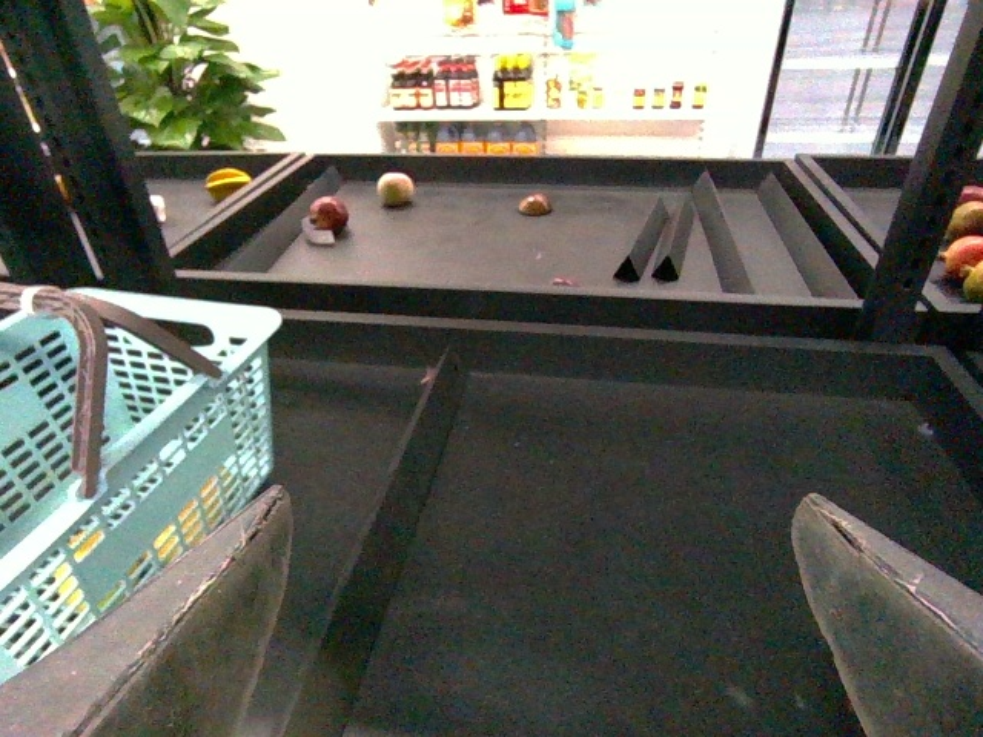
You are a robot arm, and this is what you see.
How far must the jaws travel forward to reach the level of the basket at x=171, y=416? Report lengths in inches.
11 inches more.
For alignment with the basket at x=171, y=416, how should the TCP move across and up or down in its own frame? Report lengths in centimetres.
Move the gripper 24 centimetres to the left and 18 centimetres down.
